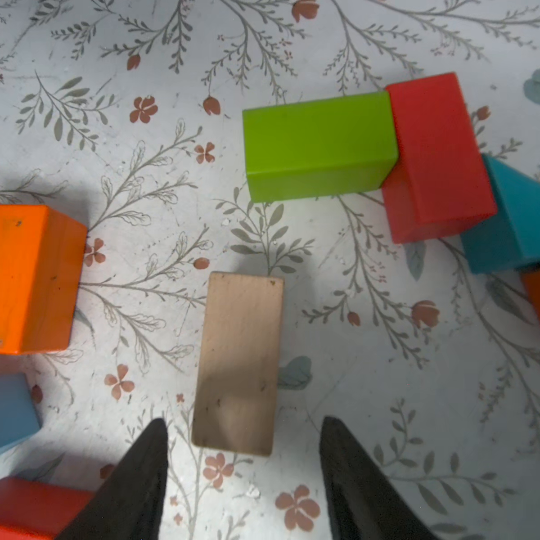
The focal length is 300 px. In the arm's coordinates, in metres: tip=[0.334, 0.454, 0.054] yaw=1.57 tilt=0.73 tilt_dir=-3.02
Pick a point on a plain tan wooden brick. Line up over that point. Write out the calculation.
Plain tan wooden brick: at (239, 359)
Going straight down, the gripper lands at: (253, 428)
Offset right in the image ≈ -0.005 m
Offset up in the image ≈ 0.022 m
Image right, in the arm's axes = (cos(yaw), sin(yaw)) = (cos(1.57), sin(1.57)) = (0.001, 1.000)
Image up, in the arm's axes = (-sin(yaw), cos(yaw)) = (-1.000, 0.001)
Move = offset right * image right + offset up * image up = -0.005 * (0.001, 1.000) + 0.022 * (-1.000, 0.001) = (-0.022, -0.005) m
Goal = tip + move = (0.334, 0.454) + (-0.022, -0.005) = (0.312, 0.449) m
Length of the move = sqrt((-0.022)^2 + (-0.005)^2) = 0.023 m
Lined up before moving (within 0.02 m)? 0.023 >= 0.02, so no
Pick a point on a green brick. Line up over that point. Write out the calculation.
Green brick: at (319, 146)
Going straight down, the gripper lands at: (253, 428)
Offset right in the image ≈ 0.027 m
Offset up in the image ≈ 0.099 m
Image right, in the arm's axes = (cos(yaw), sin(yaw)) = (cos(1.57), sin(1.57)) = (0.001, 1.000)
Image up, in the arm's axes = (-sin(yaw), cos(yaw)) = (-1.000, 0.001)
Move = offset right * image right + offset up * image up = 0.027 * (0.001, 1.000) + 0.099 * (-1.000, 0.001) = (-0.099, 0.027) m
Goal = tip + move = (0.334, 0.454) + (-0.099, 0.027) = (0.235, 0.481) m
Length of the move = sqrt((-0.099)^2 + 0.027^2) = 0.103 m
Lined up before moving (within 0.02 m)? 0.103 >= 0.02, so no
